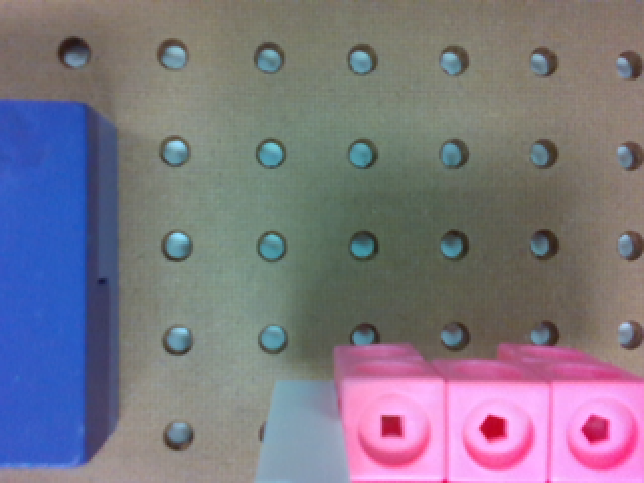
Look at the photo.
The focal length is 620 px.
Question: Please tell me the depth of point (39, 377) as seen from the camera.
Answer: 13.5 centimeters.

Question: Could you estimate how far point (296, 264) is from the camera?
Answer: 16.9 centimeters.

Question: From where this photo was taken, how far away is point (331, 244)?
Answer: 17.0 centimeters.

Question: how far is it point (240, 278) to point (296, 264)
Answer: 1.6 centimeters.

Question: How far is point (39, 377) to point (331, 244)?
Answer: 7.8 centimeters.

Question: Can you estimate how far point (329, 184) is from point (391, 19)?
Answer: 4.8 centimeters.

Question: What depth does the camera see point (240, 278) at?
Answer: 16.8 centimeters.

